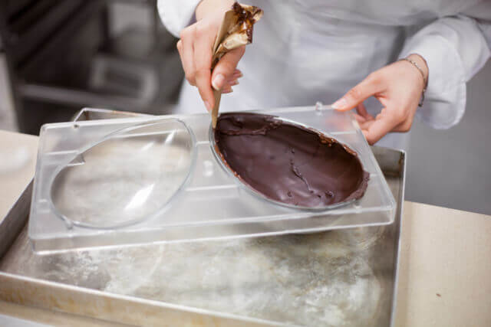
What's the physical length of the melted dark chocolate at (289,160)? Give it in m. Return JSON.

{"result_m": 0.158}

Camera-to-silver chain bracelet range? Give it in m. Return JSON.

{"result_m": 0.670}

